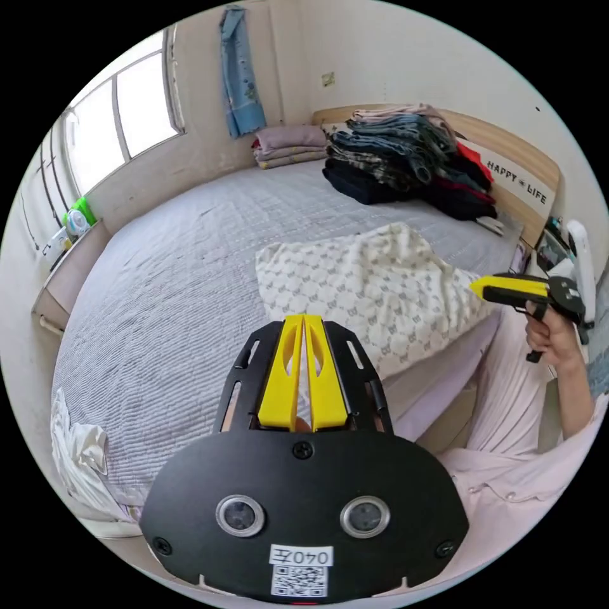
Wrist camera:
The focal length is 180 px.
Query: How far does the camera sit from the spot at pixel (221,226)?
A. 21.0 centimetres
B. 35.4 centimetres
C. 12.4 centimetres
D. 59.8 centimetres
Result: D.
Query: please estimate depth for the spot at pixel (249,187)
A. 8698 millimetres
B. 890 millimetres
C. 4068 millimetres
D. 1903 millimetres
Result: B.
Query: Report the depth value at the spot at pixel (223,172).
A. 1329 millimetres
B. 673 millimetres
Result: A.
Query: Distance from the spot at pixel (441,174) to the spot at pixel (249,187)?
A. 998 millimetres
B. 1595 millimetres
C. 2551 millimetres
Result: A.
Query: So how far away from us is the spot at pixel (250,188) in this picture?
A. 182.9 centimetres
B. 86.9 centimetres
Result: B.
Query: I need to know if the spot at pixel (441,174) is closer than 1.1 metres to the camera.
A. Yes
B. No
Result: A.
